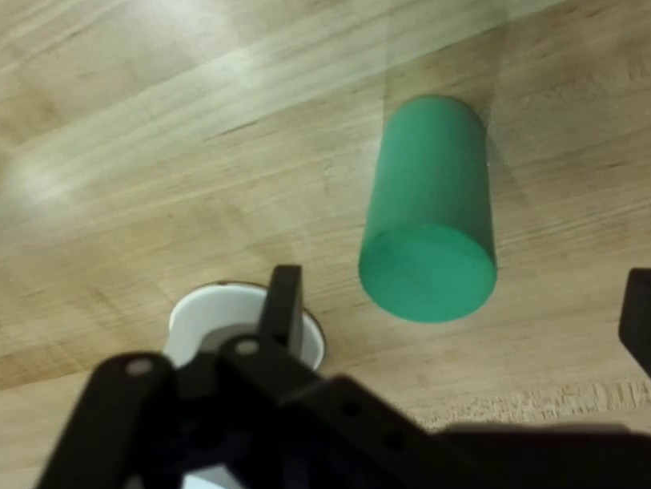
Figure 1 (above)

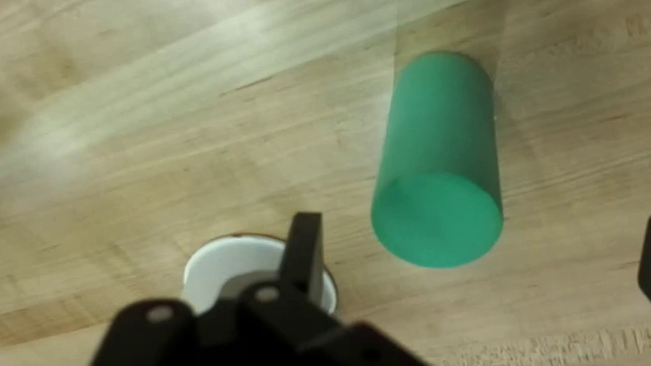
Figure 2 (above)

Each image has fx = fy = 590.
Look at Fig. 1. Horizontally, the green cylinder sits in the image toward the right.
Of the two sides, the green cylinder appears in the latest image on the right.
